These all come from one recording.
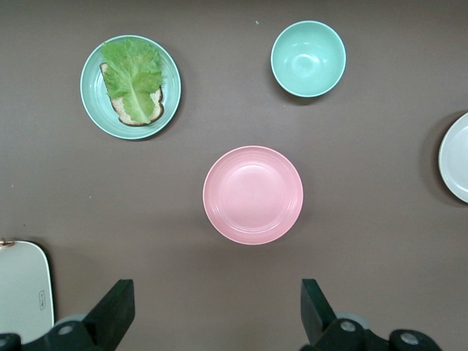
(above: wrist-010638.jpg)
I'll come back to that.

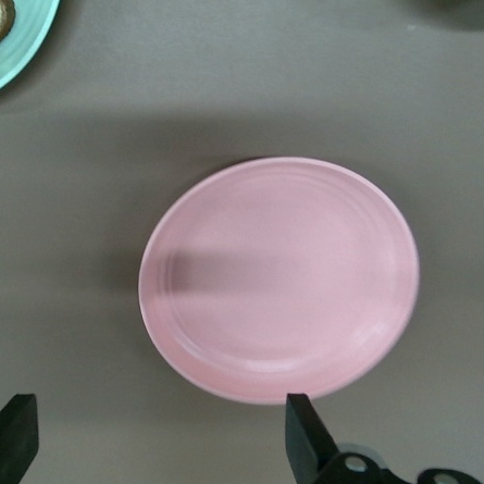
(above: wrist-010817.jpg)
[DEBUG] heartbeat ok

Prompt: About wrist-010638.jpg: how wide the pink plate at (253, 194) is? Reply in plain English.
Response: roughly 19.8 cm

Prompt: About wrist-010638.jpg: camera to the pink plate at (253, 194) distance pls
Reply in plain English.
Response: The camera is 58.4 cm from the pink plate at (253, 194).

